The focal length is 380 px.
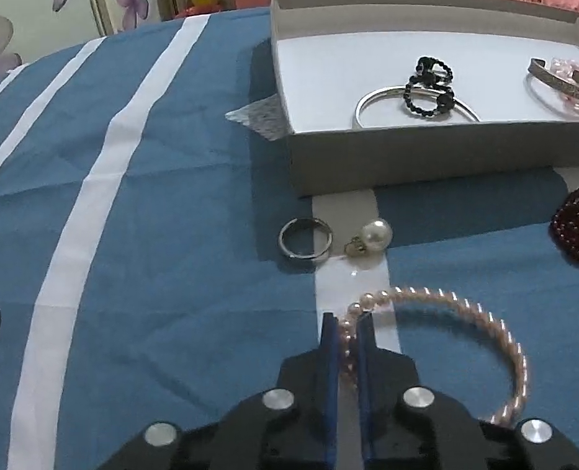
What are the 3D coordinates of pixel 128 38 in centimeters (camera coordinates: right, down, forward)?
(-18.0, -20.6, 34.4)

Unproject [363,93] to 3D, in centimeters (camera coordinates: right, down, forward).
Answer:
(4.4, -8.6, 21.9)

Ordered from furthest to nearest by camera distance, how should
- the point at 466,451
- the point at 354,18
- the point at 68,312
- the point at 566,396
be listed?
the point at 354,18, the point at 68,312, the point at 566,396, the point at 466,451

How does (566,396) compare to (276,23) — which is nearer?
(566,396)

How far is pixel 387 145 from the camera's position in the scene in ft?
0.481

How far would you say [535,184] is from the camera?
0.525ft

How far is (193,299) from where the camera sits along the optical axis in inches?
5.65

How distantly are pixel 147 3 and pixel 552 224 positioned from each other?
2033mm

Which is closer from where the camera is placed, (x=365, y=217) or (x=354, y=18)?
(x=365, y=217)

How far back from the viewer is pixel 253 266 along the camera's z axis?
0.150m

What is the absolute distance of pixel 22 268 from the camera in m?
0.163

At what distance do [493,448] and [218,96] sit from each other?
236 mm

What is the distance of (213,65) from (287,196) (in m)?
0.158

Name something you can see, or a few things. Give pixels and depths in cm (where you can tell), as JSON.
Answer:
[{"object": "striped blue cloth", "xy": [162, 274], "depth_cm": 15.2}, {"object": "pink pearl bracelet", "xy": [479, 317]}, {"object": "pearl earring", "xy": [375, 235], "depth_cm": 14.7}, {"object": "silver ring", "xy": [305, 239]}, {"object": "grey tray", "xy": [473, 162], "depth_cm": 15.8}]

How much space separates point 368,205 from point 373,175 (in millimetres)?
13

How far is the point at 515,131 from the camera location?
14.2 centimetres

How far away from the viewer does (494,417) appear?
3.96 inches

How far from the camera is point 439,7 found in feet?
0.901
